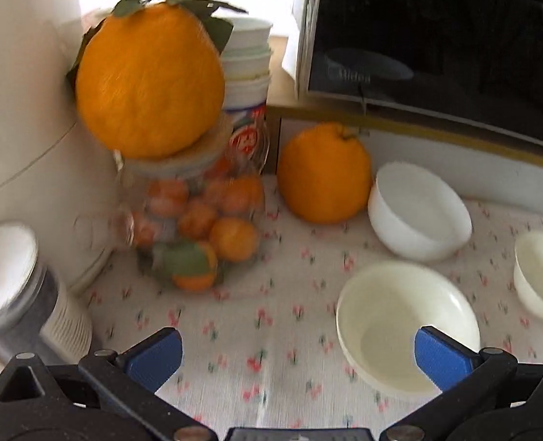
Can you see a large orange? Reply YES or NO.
YES
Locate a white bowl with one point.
(420, 210)
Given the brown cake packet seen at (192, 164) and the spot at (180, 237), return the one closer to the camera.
no brown cake packet in this image
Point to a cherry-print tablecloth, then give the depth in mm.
(252, 343), 272 mm
